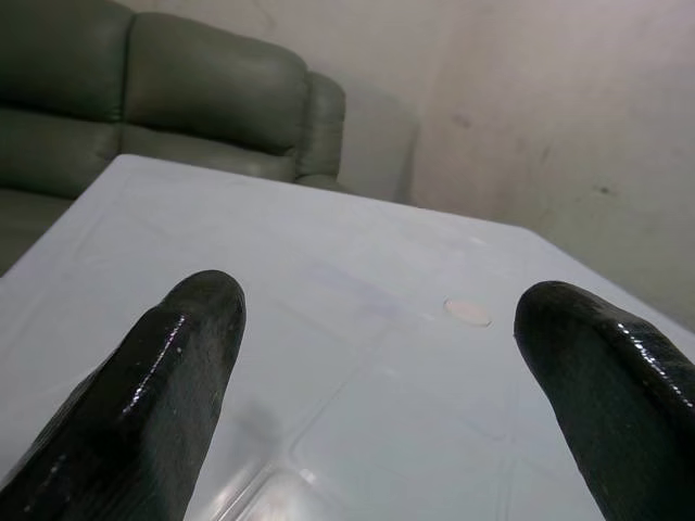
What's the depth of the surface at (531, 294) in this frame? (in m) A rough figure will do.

0.10 meters from the camera.

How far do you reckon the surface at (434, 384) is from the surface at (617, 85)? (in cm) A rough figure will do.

I'd say 95 centimeters.

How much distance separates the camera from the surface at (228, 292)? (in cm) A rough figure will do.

That's 9 centimeters.

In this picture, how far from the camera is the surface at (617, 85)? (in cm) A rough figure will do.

Somewhere near 95 centimeters.

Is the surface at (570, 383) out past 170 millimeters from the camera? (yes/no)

no

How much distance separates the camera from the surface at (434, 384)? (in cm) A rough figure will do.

Roughly 31 centimeters.

